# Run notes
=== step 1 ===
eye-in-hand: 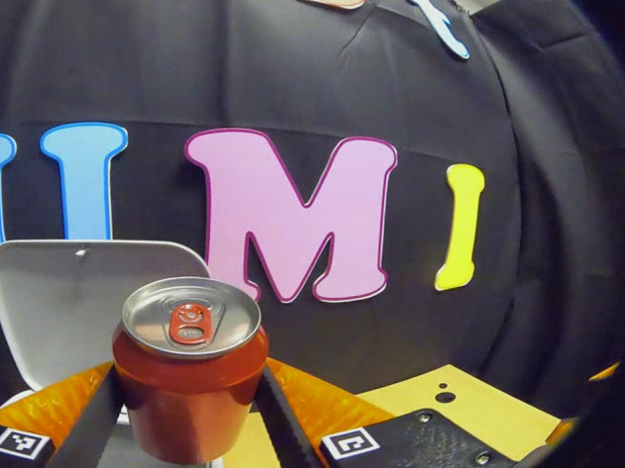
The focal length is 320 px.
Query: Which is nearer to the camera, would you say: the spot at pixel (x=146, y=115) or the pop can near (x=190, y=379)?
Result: The pop can near (x=190, y=379) sits closer.
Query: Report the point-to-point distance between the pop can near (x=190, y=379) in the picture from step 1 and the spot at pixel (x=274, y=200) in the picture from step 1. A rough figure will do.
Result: My estimate is 0.39m.
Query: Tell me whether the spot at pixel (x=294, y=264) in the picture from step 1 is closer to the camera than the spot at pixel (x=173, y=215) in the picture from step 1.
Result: No
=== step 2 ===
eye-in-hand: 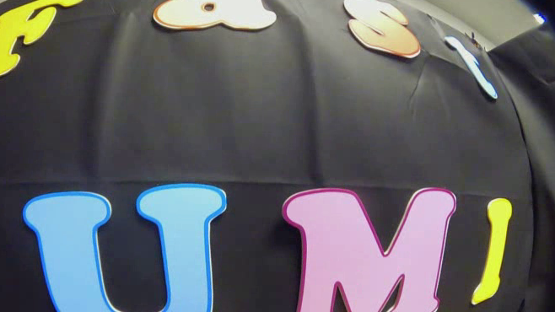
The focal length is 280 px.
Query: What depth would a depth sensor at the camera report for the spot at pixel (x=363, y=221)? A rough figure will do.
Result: Looks like 0.42m.
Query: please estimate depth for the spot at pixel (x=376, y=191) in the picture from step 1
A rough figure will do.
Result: 0.54m or so.
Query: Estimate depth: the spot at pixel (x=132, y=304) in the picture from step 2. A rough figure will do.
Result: 0.31m.
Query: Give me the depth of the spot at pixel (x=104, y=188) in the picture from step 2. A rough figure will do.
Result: Roughly 0.34m from the viewpoint.
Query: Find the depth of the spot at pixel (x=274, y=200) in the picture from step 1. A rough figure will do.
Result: Depth: 0.47m.
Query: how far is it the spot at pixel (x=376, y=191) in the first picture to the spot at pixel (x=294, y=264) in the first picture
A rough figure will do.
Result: Roughly 0.20m.
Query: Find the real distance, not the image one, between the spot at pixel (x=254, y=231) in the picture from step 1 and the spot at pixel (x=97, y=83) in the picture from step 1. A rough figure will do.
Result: Best guess: 0.35m.
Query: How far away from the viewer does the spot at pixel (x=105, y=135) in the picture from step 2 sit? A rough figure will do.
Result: Roughly 0.37m.
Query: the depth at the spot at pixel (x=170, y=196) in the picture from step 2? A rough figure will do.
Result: The depth is 0.36m.
